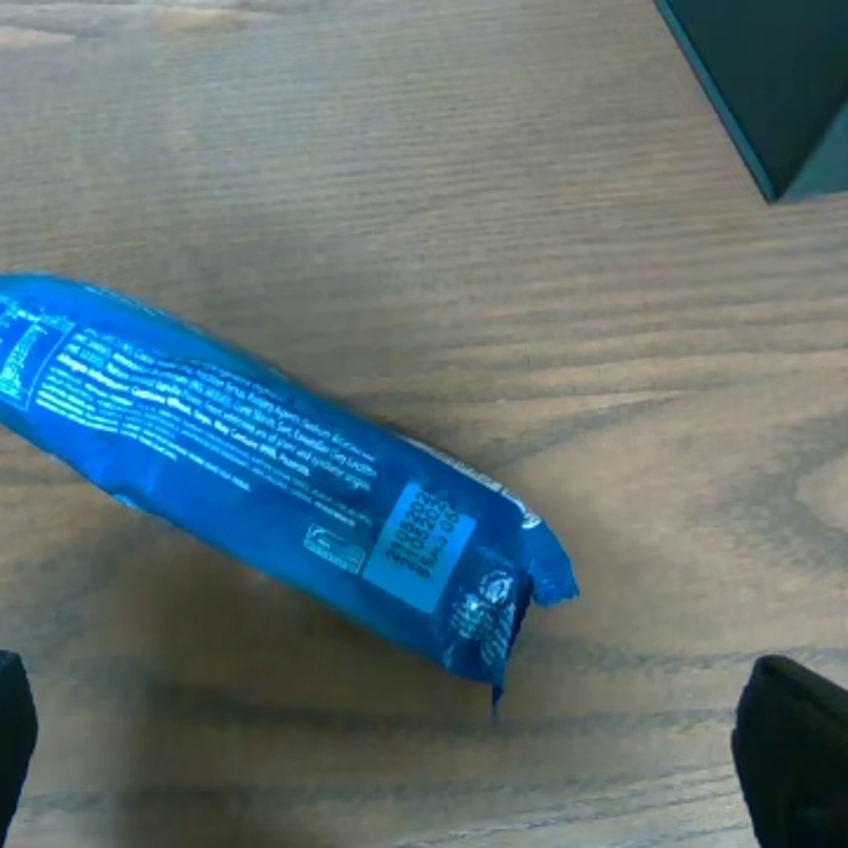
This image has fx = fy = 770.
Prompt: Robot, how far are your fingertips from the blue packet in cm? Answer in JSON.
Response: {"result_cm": 9.7}

